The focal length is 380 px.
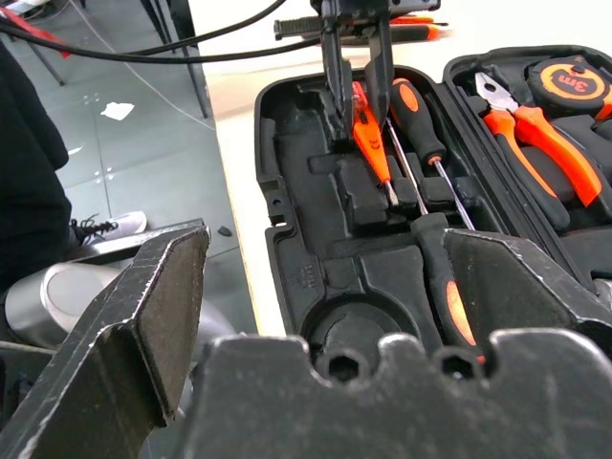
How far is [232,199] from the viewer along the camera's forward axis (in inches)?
10.49

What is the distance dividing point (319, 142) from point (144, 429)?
0.811ft

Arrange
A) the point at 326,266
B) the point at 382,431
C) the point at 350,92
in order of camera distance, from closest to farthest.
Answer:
1. the point at 382,431
2. the point at 326,266
3. the point at 350,92

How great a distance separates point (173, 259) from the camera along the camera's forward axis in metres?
0.076

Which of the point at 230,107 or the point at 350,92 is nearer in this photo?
the point at 350,92

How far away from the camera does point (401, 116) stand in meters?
0.280

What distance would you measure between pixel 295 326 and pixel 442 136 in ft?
0.560

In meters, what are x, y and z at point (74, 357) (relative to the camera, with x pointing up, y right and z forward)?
(-0.019, -0.033, 0.054)

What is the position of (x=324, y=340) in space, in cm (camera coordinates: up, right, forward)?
(-5.8, 1.0, 19.2)

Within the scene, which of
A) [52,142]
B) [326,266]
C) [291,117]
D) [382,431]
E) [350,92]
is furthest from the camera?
[52,142]

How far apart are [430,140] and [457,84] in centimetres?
8.0

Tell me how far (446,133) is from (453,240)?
0.193m

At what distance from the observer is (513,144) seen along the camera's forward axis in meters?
0.253

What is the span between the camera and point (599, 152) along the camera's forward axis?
0.250 meters

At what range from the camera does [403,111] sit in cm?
27.9

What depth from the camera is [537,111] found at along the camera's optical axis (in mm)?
269

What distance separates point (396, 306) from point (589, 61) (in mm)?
276

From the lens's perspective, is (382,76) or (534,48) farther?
(534,48)

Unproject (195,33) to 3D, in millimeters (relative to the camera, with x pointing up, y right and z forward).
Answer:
(203, -116, 400)

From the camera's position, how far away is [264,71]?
0.353 metres

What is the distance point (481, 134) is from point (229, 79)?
22.1 cm

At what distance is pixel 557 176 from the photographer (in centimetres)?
24.8

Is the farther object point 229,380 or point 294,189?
point 294,189
